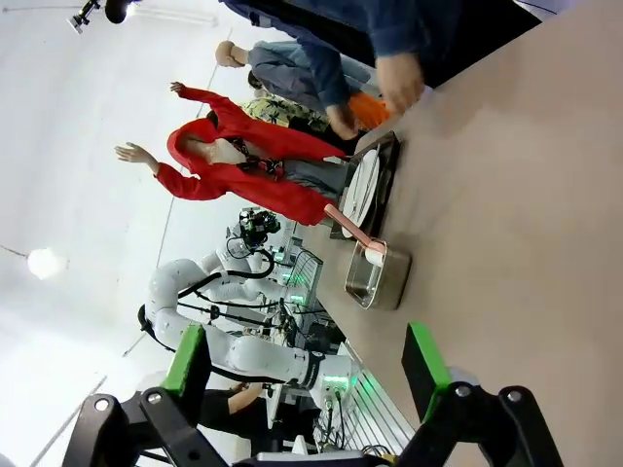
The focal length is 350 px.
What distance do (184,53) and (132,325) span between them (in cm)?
400.7

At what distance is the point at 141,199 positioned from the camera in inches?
176.76

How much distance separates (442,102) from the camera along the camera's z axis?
64.4 centimetres

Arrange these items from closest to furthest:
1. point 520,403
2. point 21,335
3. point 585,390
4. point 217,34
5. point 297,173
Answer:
1. point 520,403
2. point 585,390
3. point 297,173
4. point 21,335
5. point 217,34

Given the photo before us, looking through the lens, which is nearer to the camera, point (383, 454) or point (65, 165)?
point (383, 454)

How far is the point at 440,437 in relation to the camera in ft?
0.272

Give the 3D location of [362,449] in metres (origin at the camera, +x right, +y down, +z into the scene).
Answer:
(0.134, 0.566, 0.827)

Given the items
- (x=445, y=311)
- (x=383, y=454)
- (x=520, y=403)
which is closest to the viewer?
(x=520, y=403)

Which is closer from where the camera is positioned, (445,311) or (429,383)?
(429,383)

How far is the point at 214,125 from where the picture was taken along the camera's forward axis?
1.781 m

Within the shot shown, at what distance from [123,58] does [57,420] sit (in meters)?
4.586

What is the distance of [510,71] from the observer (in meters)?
0.429

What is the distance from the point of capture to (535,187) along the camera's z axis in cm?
35.1

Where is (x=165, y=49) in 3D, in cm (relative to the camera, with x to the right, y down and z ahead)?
(-212.9, -276.1, 431.3)

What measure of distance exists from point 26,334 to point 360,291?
4.795 meters

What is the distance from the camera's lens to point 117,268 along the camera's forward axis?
4410mm

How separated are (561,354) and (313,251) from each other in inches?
89.54

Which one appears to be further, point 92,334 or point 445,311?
point 92,334

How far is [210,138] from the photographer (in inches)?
69.56

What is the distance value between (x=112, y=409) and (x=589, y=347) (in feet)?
1.100

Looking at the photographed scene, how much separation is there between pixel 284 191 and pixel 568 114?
1454 mm

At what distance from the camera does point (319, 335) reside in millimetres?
2175

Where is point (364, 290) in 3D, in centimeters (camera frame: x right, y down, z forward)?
(11.4, 11.2, 76.4)
